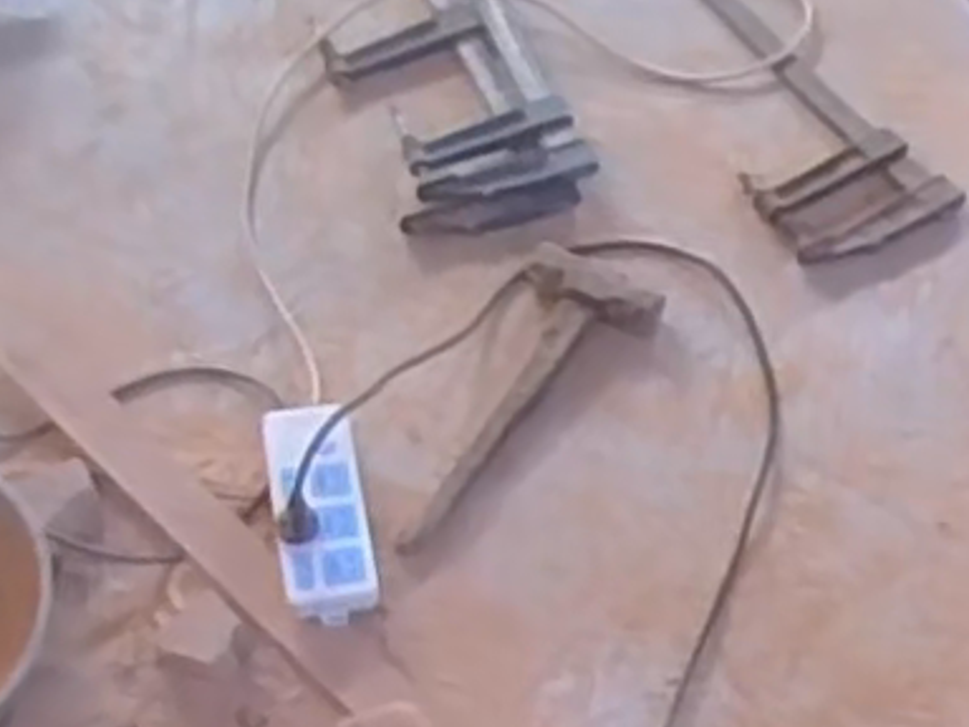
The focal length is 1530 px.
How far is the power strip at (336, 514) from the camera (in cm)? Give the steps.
Edges: (301, 406), (338, 622)
Physical span ~ 18.8 cm
Apparent span = sqrt((338 - 301)**2 + (622 - 406)**2) = 219 px
Depth = focal length * physical span / apparent span = 1530 * 18.8 / 219 = 131.3 cm
